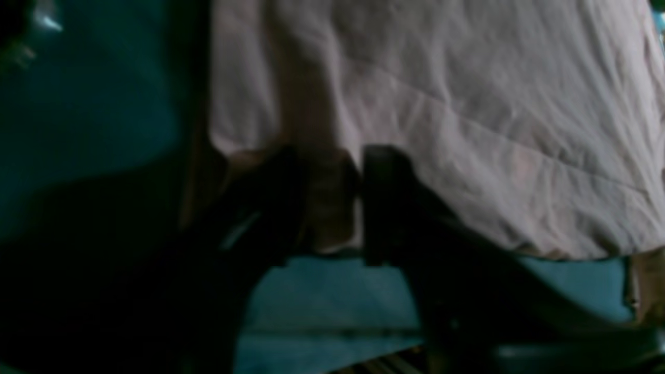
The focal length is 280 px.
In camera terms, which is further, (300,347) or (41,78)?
(300,347)

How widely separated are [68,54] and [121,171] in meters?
0.035

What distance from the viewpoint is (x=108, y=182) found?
85mm

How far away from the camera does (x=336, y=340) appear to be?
12.3 cm

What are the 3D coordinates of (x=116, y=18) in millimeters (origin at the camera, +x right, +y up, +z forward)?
(-67, 52, 84)

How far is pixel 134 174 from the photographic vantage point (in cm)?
8.8

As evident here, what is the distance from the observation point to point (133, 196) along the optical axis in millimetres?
88

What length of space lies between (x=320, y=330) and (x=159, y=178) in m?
0.085

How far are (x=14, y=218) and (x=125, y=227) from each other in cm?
2.6

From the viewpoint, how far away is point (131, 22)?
0.086m

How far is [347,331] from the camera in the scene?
0.125m

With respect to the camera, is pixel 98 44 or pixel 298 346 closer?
pixel 98 44

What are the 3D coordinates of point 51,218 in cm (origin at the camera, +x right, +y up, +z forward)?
(-8.1, -0.8, 7.9)

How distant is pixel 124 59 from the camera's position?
8.6 cm

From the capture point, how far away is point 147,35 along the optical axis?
8.9cm

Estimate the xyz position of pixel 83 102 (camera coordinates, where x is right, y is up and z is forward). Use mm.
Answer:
(-74, 26, 81)

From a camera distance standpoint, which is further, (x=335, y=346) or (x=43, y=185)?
(x=335, y=346)

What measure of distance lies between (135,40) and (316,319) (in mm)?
118

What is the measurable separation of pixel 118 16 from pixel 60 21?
0.047ft

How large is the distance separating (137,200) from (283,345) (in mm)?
76

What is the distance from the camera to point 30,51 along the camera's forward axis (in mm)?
75
